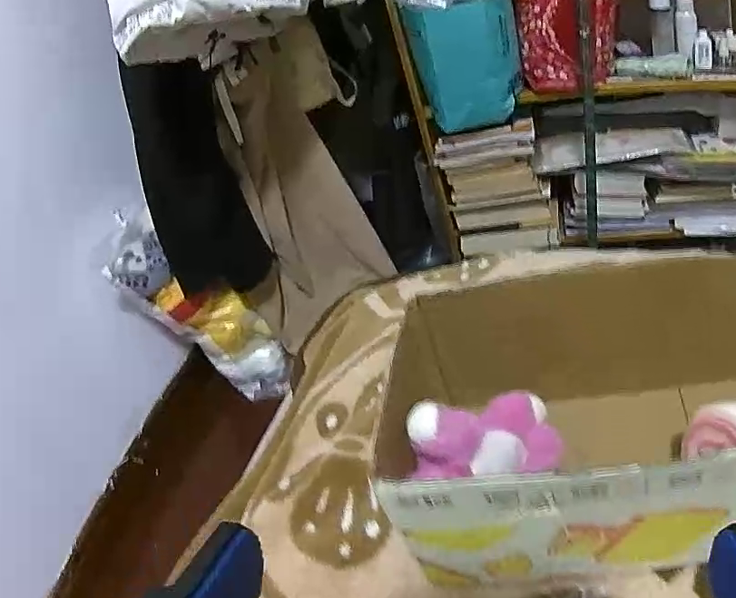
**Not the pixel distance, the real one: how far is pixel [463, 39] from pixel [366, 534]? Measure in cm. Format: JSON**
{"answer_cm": 79.8}

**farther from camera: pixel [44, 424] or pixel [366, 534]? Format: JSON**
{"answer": "pixel [44, 424]"}

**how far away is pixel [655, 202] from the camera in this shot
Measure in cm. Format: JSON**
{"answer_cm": 101.9}

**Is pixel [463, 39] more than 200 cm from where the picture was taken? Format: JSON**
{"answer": false}

